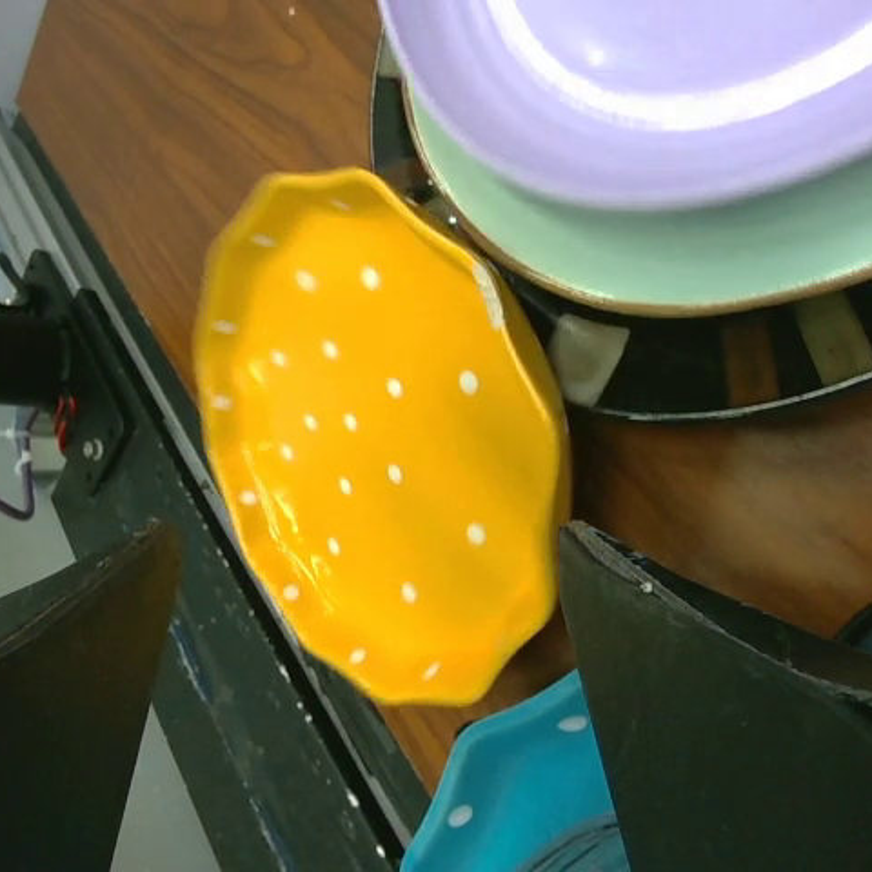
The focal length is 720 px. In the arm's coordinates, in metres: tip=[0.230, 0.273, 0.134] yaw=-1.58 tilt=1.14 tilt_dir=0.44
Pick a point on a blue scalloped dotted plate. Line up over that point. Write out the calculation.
Blue scalloped dotted plate: pixel (524, 782)
Spot straight below the gripper: (615, 522)
Error right in the picture ~ -0.002 m
Error up in the picture ~ -0.070 m
Picture right, in the arm's axes = (cos(yaw), sin(yaw)) = (cos(-1.58), sin(-1.58)) = (-0.009, -1.000)
Picture up, in the arm's axes = (-sin(yaw), cos(yaw)) = (1.000, -0.009)
Move = error right * picture right + error up * picture up = -0.002 * (-0.009, -1.000) + (-0.070) * (1.000, -0.009) = (-0.070, 0.003) m
Goal = tip + move = (0.230, 0.273) + (-0.070, 0.003) = (0.160, 0.276) m
Distance to move = sqrt((-0.070)**2 + 0.003**2) = 0.070 m
Lined up to begin with (within 0.02 m)? 0.070 >= 0.02, so no
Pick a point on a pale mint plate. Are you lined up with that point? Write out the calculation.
Pale mint plate: pixel (858, 222)
Spot straight below the gripper: (615, 522)
Error right in the picture ~ 0.081 m
Error up in the picture ~ 0.061 m
Picture right, in the arm's axes = (cos(yaw), sin(yaw)) = (cos(-1.58), sin(-1.58)) = (-0.009, -1.000)
Picture up, in the arm's axes = (-sin(yaw), cos(yaw)) = (1.000, -0.009)
Move = error right * picture right + error up * picture up = 0.081 * (-0.009, -1.000) + 0.061 * (1.000, -0.009) = (0.060, -0.082) m
Goal = tip + move = (0.230, 0.273) + (0.060, -0.082) = (0.290, 0.191) m
Distance to move = sqrt(0.060**2 + (-0.082)**2) = 0.102 m
Lined up (within 0.02 m)? 0.102 >= 0.02, so no
